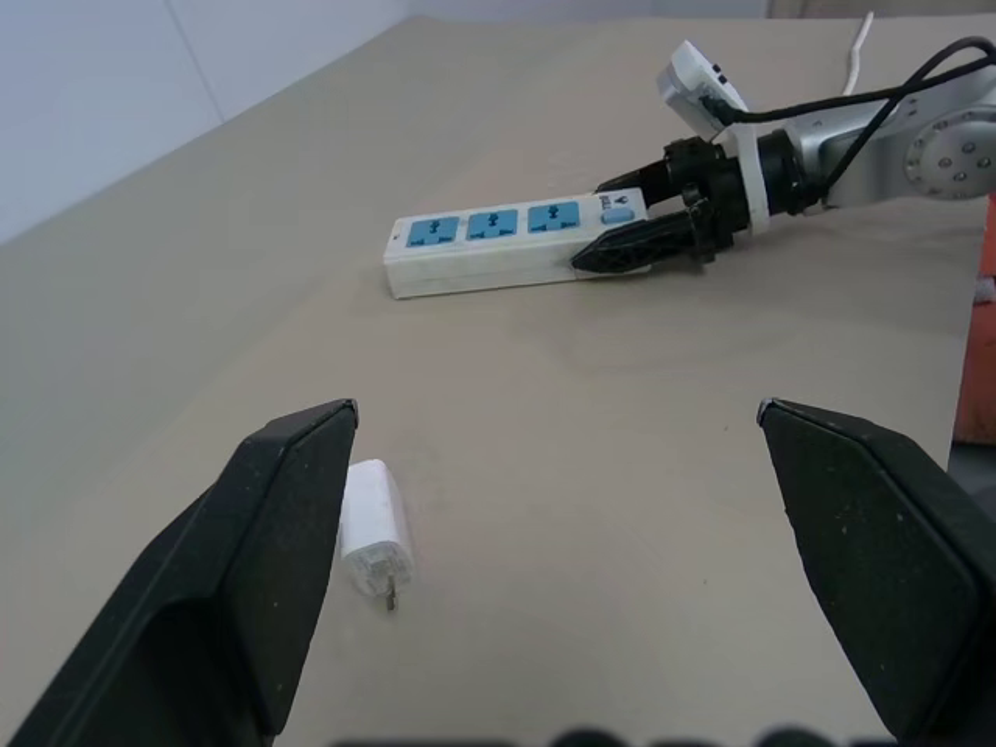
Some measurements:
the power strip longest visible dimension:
13.8 cm
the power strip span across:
5.6 cm
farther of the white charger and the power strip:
The power strip
